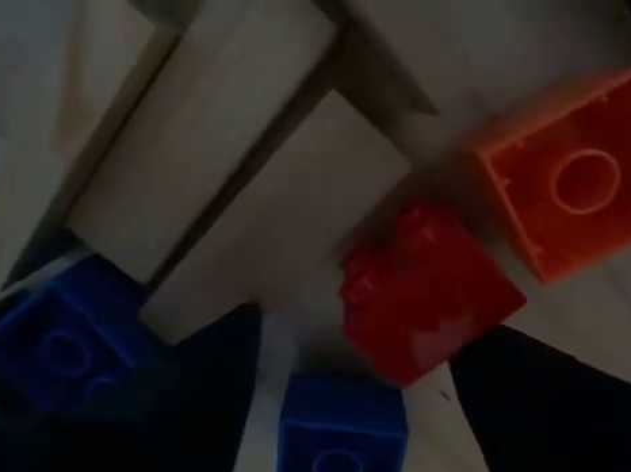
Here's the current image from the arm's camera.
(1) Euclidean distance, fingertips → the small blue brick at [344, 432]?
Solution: I estimate 2.7 centimeters.
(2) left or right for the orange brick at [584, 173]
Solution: It's right for the orange brick at [584, 173].
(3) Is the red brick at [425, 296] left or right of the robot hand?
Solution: Confirmed: right.
